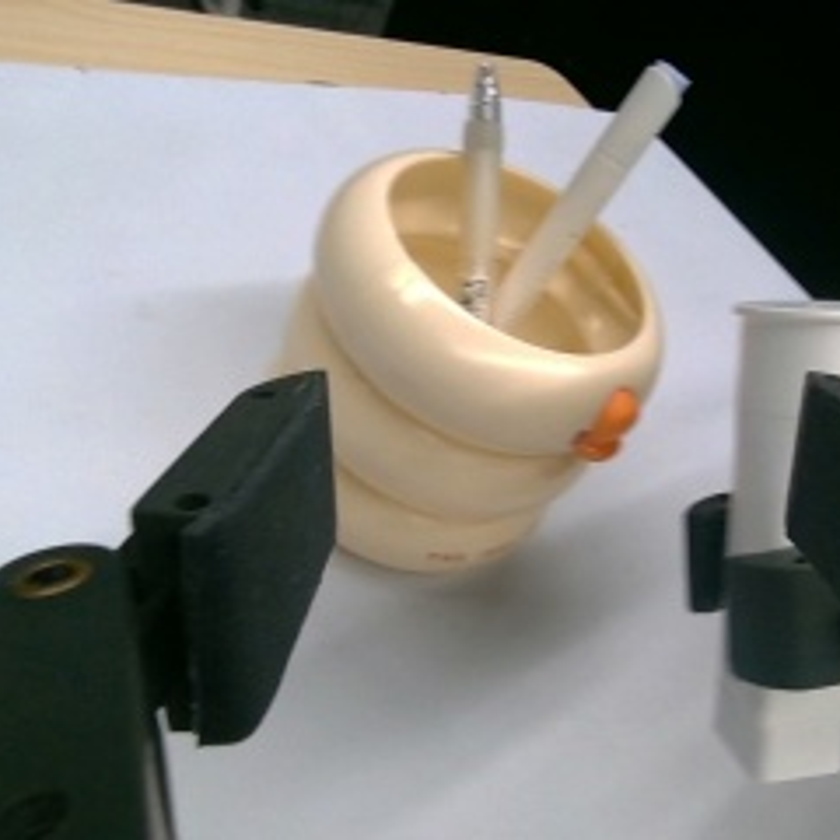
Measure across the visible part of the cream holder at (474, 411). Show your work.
Real size ~ 9.5 cm
Edges: (300, 302), (611, 454)
Size in the image = sqrt((611 - 300)**2 + (454 - 302)**2) = 346 px
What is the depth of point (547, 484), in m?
0.212
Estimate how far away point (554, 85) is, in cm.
58.6
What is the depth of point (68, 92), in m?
0.314
